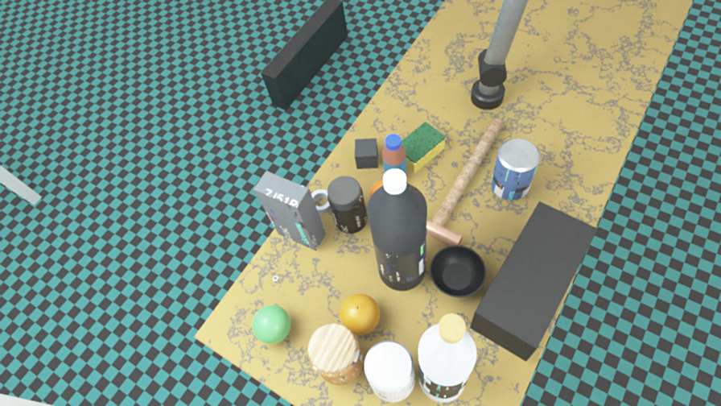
Estimate the distance between the camera and the hammer near (460, 187). No need to be exact. Don't use digits. Nine hundred sixty millimetres.
How far is the bottle near (394, 154) located from the hammer near (460, 187)? No need to be exact. Don't use digits. One hundred fifty-one millimetres.
Which of the ball near (271, 324) and the sponge near (422, 146) is at the front, depth-wise? The ball.
